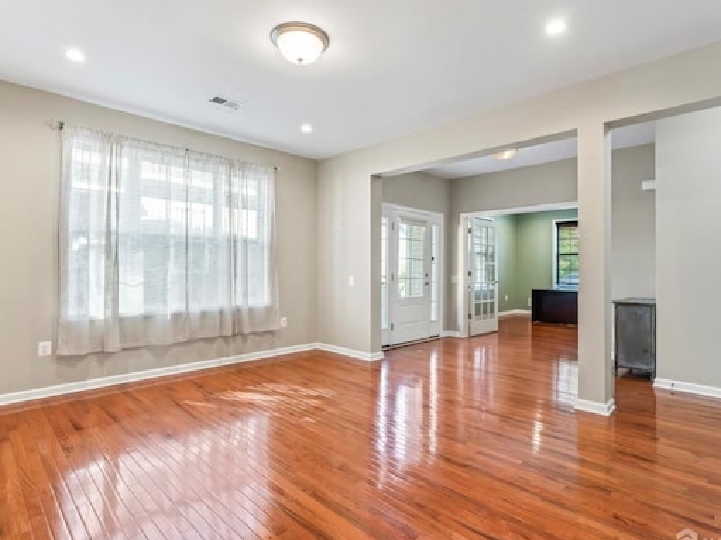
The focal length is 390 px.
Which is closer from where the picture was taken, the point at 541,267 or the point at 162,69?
the point at 162,69

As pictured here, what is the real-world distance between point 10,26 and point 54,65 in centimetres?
52

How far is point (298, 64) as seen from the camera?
2.86 meters

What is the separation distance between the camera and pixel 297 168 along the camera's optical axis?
5.72 metres

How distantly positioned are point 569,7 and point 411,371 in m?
3.68

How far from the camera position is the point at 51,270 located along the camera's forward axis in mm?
3779

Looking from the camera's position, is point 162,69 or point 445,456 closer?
point 445,456

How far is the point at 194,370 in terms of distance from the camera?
4.69 meters

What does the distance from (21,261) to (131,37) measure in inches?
89.1

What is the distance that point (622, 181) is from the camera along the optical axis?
5.19m

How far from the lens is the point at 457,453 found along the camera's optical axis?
2552 mm

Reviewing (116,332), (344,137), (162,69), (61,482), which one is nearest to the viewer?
(61,482)

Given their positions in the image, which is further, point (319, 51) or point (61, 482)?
point (319, 51)

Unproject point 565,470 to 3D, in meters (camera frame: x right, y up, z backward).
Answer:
(1.23, -1.20, -2.30)

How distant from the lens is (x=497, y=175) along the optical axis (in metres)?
6.60

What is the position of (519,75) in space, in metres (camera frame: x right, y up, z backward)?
(1.33, 1.62, -3.23)

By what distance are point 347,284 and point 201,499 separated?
11.9ft

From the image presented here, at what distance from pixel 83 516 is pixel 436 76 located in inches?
147

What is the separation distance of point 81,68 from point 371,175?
310 centimetres

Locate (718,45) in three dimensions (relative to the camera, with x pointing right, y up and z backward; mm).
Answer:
(2520, 1576, -2670)

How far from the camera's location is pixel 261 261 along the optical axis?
17.1 feet

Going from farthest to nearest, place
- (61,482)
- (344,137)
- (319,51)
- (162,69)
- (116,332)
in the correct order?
(344,137)
(116,332)
(162,69)
(319,51)
(61,482)

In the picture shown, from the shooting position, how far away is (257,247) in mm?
5186
